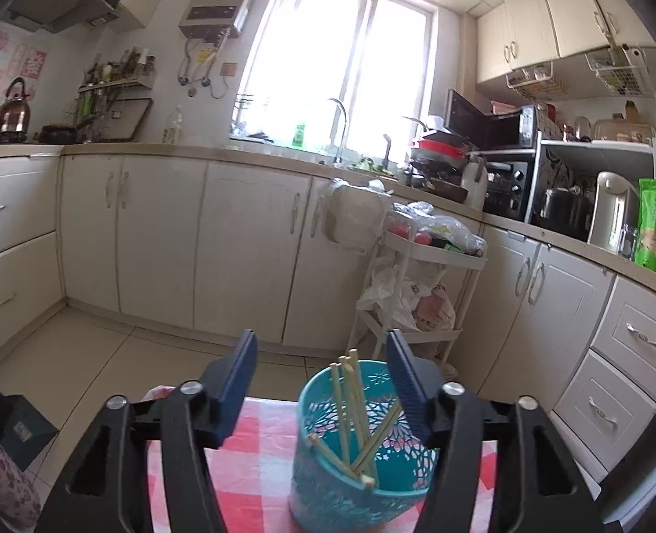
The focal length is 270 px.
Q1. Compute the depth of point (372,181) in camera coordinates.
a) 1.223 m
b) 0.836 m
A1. b

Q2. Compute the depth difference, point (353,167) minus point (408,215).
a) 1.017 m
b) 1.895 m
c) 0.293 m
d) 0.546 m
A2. c

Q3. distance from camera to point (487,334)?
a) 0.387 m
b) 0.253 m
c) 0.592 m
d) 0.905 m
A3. d

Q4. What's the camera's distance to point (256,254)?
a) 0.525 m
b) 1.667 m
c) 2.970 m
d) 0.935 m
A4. d

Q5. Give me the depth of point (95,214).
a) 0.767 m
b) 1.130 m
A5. a

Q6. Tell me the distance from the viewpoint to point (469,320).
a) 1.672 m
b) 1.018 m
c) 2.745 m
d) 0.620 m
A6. b

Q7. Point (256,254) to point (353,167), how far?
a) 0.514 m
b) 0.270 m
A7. a

